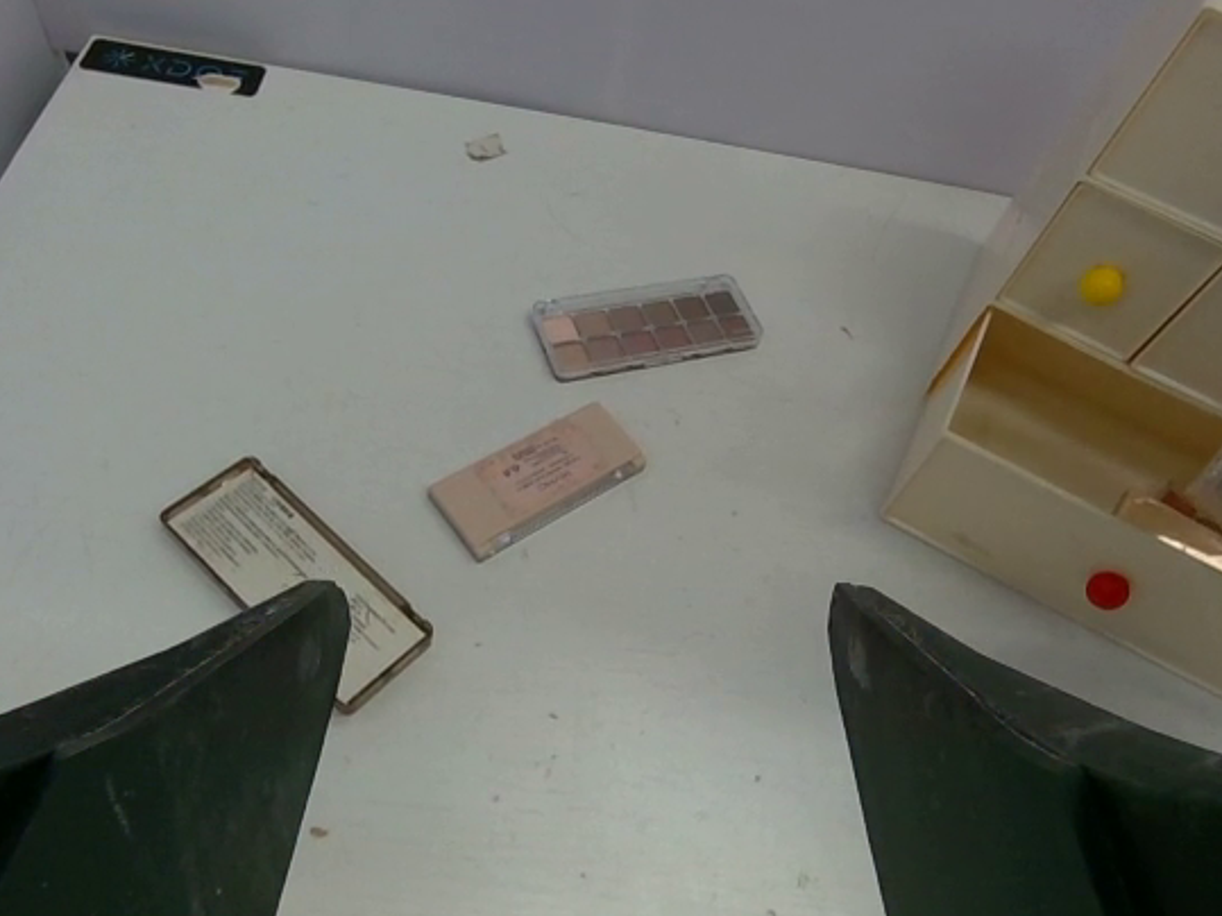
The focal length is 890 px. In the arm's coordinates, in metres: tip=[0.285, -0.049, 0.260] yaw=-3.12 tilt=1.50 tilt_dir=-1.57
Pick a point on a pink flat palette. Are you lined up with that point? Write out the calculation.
Pink flat palette: pixel (538, 475)
Where the gripper would land if lowered vertically: (479, 904)
Error right in the image: about 0.011 m
Error up in the image: about 0.198 m
Image right, in the arm's axes = (cos(yaw), sin(yaw)) = (cos(-3.12), sin(-3.12)) = (-1.000, -0.022)
Image up, in the arm's axes = (-sin(yaw), cos(yaw)) = (0.022, -1.000)
Move = error right * image right + error up * image up = 0.011 * (-1.000, -0.022) + 0.198 * (0.022, -1.000) = (-0.007, -0.198) m
New position = tip + move = (0.285, -0.049) + (-0.007, -0.198) = (0.278, -0.247) m
Length of the move = sqrt((-0.007)^2 + (-0.198)^2) = 0.198 m
Lined up (within 0.02 m)? 0.198 >= 0.02, so no
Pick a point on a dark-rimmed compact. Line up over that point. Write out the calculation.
Dark-rimmed compact: pixel (259, 529)
Where the gripper would land if lowered vertically: (479, 904)
Error right in the image: about -0.114 m
Error up in the image: about 0.150 m
Image right, in the arm's axes = (cos(yaw), sin(yaw)) = (cos(-3.12), sin(-3.12)) = (-1.000, -0.022)
Image up, in the arm's axes = (-sin(yaw), cos(yaw)) = (0.022, -1.000)
Move = error right * image right + error up * image up = -0.114 * (-1.000, -0.022) + 0.150 * (0.022, -1.000) = (0.117, -0.147) m
New position = tip + move = (0.285, -0.049) + (0.117, -0.147) = (0.402, -0.196) m
Length of the move = sqrt(0.117^2 + (-0.147)^2) = 0.188 m
Lined up to begin with (within 0.02 m)? 0.188 >= 0.02, so no
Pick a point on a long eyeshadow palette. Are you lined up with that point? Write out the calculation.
Long eyeshadow palette: pixel (645, 327)
Where the gripper would land if lowered vertically: (479, 904)
Error right in the image: about 0.067 m
Error up in the image: about 0.314 m
Image right, in the arm's axes = (cos(yaw), sin(yaw)) = (cos(-3.12), sin(-3.12)) = (-1.000, -0.022)
Image up, in the arm's axes = (-sin(yaw), cos(yaw)) = (0.022, -1.000)
Move = error right * image right + error up * image up = 0.067 * (-1.000, -0.022) + 0.314 * (0.022, -1.000) = (-0.060, -0.315) m
New position = tip + move = (0.285, -0.049) + (-0.060, -0.315) = (0.225, -0.364) m
Length of the move = sqrt((-0.060)^2 + (-0.315)^2) = 0.321 m
Lined up (within 0.02 m)? 0.321 >= 0.02, so no
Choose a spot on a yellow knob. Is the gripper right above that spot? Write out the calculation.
Yellow knob: pixel (1102, 286)
Where the gripper would land if lowered vertically: (479, 904)
Error right in the image: about 0.268 m
Error up in the image: about 0.261 m
Image right, in the arm's axes = (cos(yaw), sin(yaw)) = (cos(-3.12), sin(-3.12)) = (-1.000, -0.022)
Image up, in the arm's axes = (-sin(yaw), cos(yaw)) = (0.022, -1.000)
Move = error right * image right + error up * image up = 0.268 * (-1.000, -0.022) + 0.261 * (0.022, -1.000) = (-0.262, -0.267) m
New position = tip + move = (0.285, -0.049) + (-0.262, -0.267) = (0.023, -0.316) m
Length of the move = sqrt((-0.262)^2 + (-0.267)^2) = 0.374 m
Lined up (within 0.02 m)? 0.374 >= 0.02, so no
